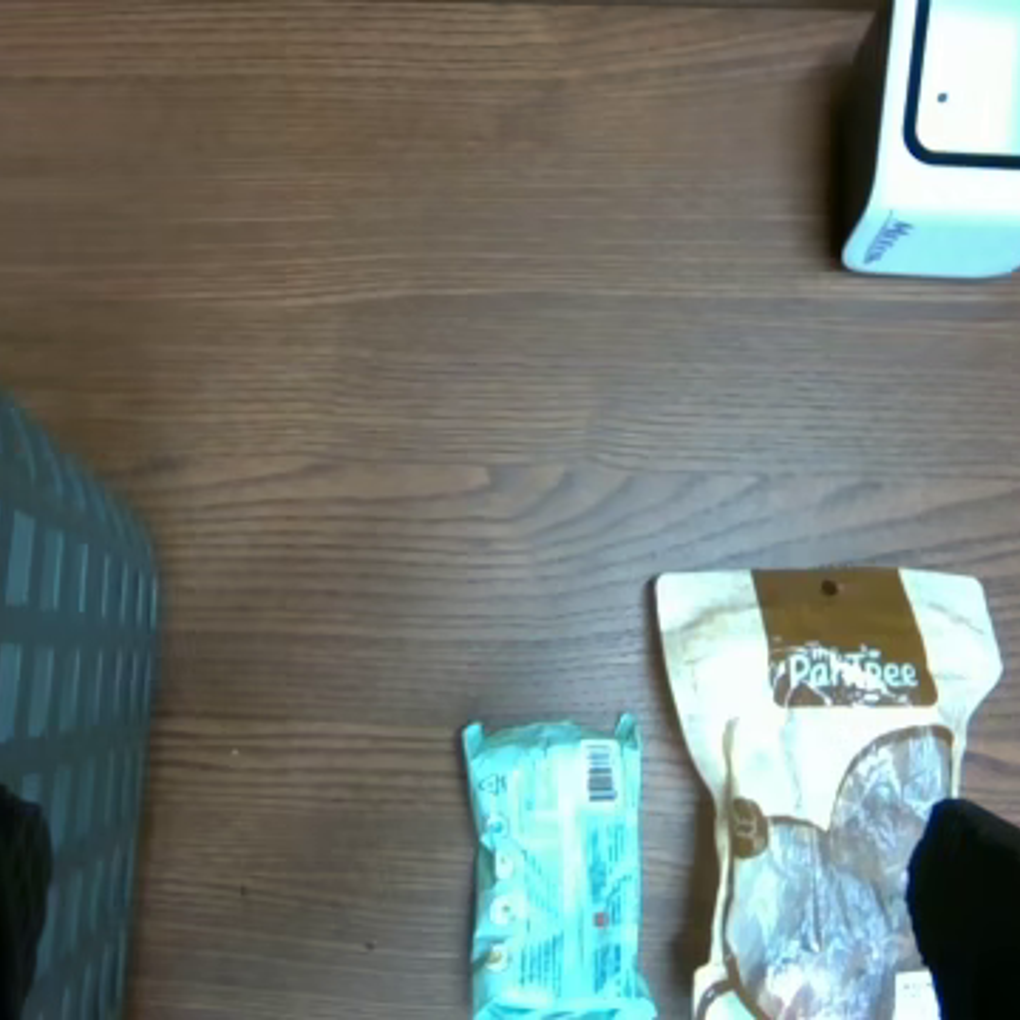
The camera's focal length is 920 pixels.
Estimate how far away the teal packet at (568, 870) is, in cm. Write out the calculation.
Real span ≈ 6.8 cm
Edge pixels: (476, 874), (638, 868)
Span in the image = √((638 − 476)² + (874 − 868)²) = 162 px
Distance = focal length × real span / span in the image = 920 × 6.8 / 162 = 38.6 cm
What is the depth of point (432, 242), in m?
0.462
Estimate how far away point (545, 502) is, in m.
0.438
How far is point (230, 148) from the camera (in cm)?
47.3
